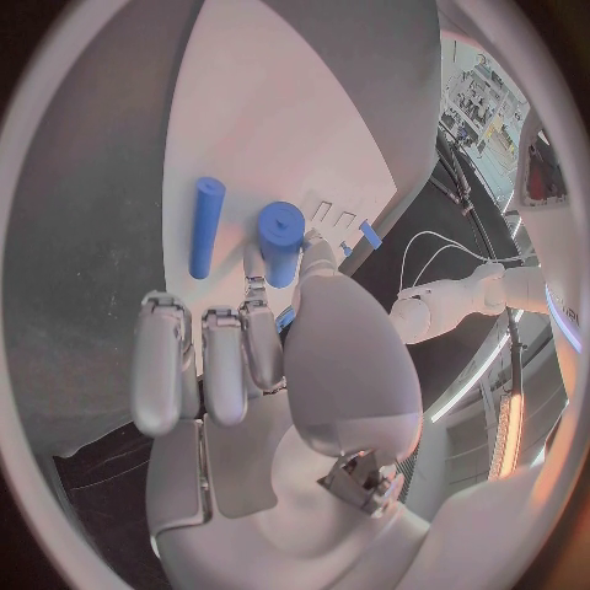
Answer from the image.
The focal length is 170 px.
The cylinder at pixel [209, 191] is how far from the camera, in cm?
around 6.5 cm
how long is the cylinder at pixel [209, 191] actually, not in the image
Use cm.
around 4.9 cm
